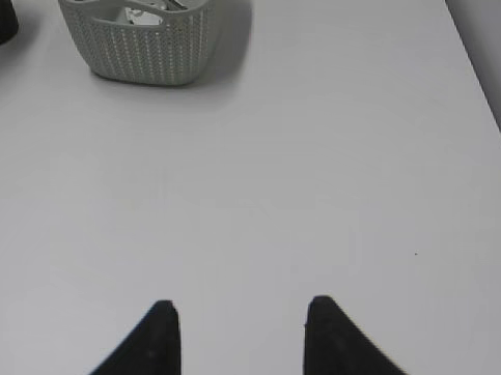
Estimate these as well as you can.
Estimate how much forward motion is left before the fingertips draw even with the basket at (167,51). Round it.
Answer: Around 0.41 m to go.
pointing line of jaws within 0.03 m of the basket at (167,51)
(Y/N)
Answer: N.
